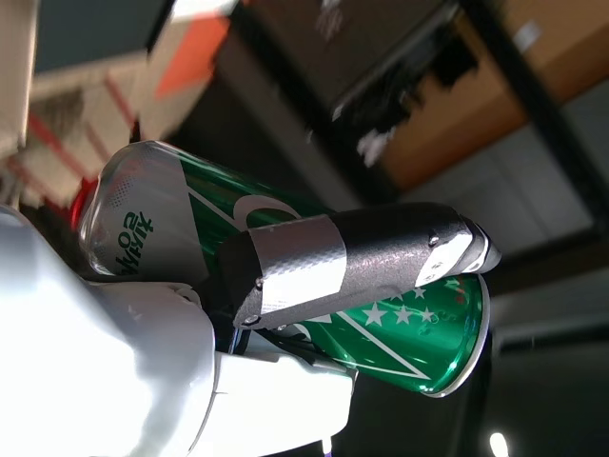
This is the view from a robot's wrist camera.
The surface at <31, 60> lies at a distance from the surface at <20, 29> of about 2.8 centimetres.
Along the camera's viewing axis, the surface at <20, 29> is 28.6 centimetres out.
From where the picture was taken, the surface at <31, 60> is about 31.0 centimetres away.
